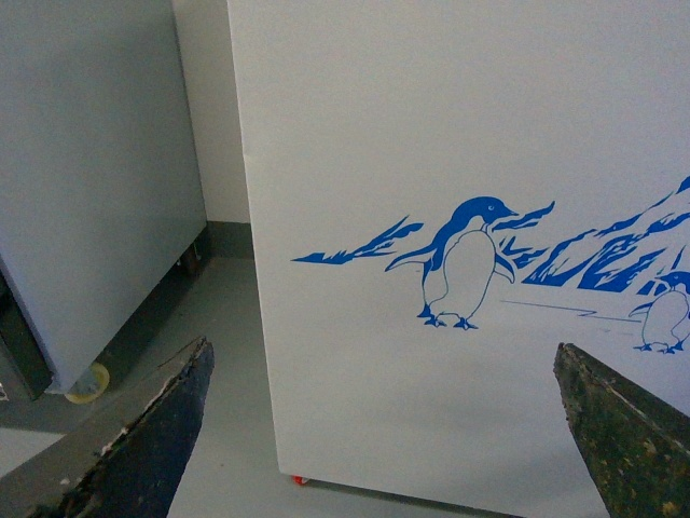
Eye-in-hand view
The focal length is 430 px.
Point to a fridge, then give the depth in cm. <431, 162>, 32.2 cm
